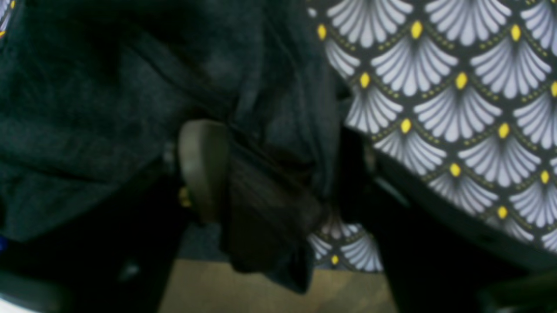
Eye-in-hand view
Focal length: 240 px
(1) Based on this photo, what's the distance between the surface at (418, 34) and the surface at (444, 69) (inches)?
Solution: approx. 0.7 in
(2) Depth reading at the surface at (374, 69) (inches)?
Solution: approx. 4.1 in
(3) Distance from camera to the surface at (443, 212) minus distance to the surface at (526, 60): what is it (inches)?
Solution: approx. -1.1 in
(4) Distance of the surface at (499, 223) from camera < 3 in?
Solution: no
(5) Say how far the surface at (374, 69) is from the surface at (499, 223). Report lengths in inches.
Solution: approx. 3.7 in
